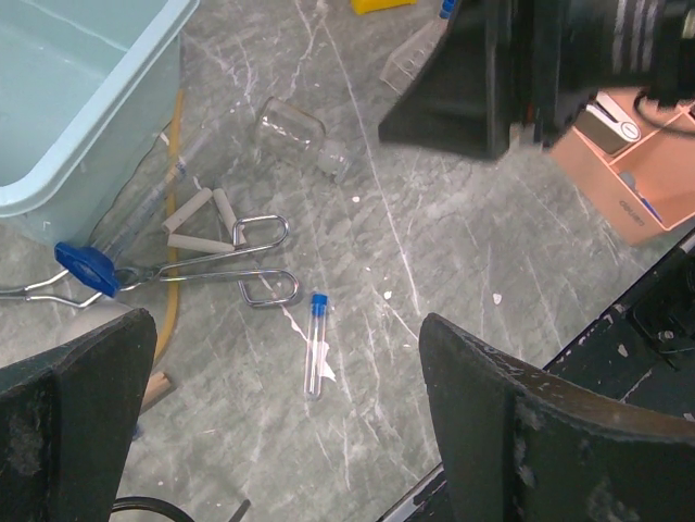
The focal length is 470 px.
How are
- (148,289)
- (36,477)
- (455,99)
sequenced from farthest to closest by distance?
(148,289), (455,99), (36,477)

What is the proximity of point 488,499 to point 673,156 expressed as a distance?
20.00 inches

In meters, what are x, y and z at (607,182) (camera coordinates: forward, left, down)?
(0.489, -0.257, -0.078)

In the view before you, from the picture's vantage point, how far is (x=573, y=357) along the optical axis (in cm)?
44.7

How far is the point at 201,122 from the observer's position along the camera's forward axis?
42.8 centimetres

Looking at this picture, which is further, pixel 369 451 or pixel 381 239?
pixel 381 239

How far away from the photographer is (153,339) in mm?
143

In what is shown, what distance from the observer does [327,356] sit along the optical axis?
0.387m

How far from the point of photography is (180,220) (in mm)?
380

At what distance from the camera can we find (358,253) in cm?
42.6

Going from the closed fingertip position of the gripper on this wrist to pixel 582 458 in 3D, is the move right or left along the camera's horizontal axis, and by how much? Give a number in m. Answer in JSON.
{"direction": "right", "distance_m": 0.051}

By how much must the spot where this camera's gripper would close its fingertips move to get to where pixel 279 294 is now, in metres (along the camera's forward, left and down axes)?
(0.245, 0.038, 0.010)

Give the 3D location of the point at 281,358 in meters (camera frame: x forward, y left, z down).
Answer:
(0.376, 0.054, 0.079)

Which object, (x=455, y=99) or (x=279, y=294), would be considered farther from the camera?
(x=279, y=294)

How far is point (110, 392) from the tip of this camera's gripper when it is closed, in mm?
56

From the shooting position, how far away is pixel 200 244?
37.7 centimetres

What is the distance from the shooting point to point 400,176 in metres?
0.465

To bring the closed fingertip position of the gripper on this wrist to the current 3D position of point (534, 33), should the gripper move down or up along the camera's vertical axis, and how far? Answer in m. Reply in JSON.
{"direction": "up", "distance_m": 0.112}

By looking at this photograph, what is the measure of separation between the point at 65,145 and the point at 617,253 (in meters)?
0.503

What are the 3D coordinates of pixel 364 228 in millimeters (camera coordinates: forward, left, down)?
(436, -14, -29)

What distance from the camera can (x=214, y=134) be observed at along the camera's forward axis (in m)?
0.427

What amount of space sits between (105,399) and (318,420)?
10.99 inches

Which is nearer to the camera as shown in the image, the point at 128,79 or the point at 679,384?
the point at 128,79

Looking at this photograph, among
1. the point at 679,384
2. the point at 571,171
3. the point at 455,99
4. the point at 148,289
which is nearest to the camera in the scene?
the point at 455,99

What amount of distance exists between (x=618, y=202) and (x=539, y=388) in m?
0.474

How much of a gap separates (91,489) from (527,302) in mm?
419

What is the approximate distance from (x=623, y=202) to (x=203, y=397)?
43.8 cm
